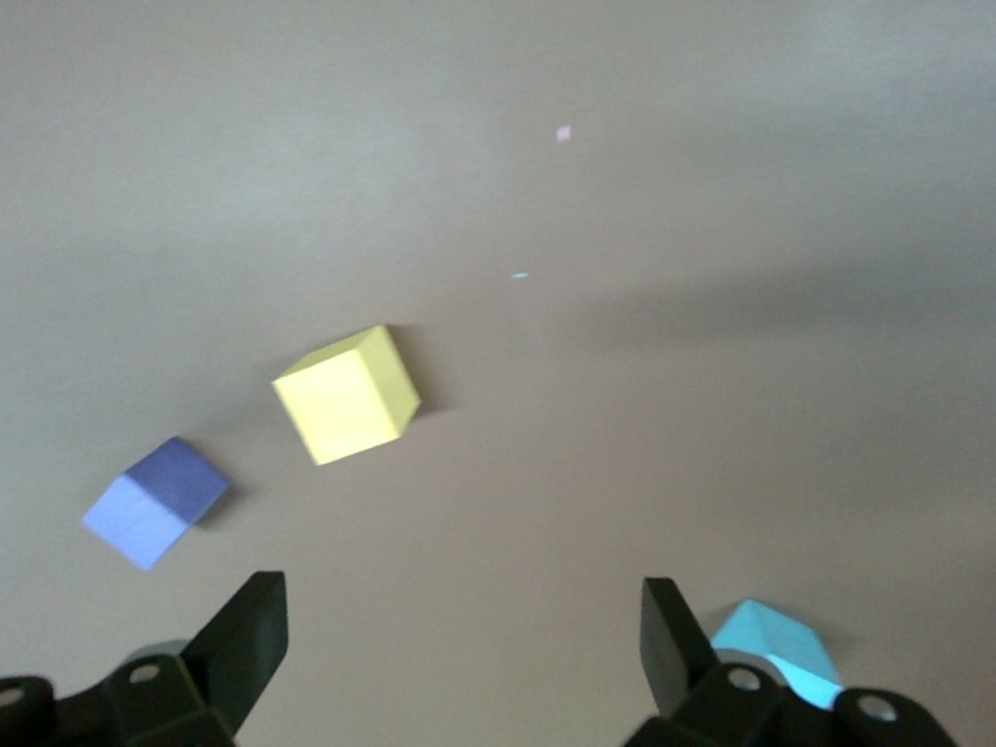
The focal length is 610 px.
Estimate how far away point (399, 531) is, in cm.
47.9
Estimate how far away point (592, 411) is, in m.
0.429
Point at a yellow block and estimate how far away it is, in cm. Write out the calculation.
Location: (350, 400)
Endpoints: (294, 423), (405, 371)
Size in pixels = √((405 - 294)² + (423 - 371)²) = 123 px
Real size ≈ 8.3 cm
Distance = focal length × real size / size in pixels = 610 × 8.3 / 123 = 41.2 cm
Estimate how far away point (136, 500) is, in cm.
42.2
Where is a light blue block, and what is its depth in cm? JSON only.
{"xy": [758, 631], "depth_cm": 44.2}
